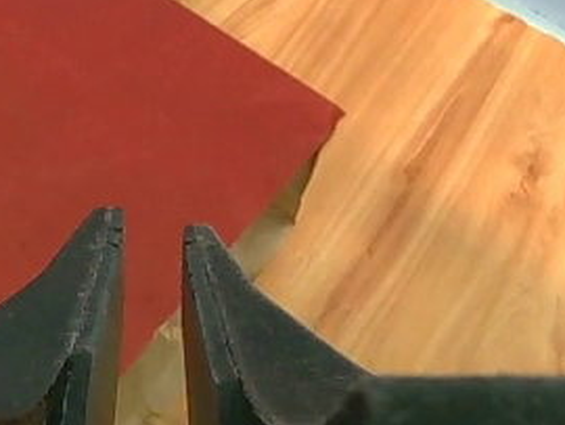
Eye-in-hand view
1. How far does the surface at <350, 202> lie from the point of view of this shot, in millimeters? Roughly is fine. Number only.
441
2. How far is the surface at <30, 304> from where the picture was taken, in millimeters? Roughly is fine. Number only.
97
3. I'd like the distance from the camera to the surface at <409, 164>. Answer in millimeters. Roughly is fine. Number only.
460
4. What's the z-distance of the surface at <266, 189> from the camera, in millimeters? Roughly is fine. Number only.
279
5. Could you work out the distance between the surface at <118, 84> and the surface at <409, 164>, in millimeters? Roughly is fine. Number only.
218
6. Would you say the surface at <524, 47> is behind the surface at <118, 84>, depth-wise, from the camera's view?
Yes.
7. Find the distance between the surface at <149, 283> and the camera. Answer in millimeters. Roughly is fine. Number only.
248
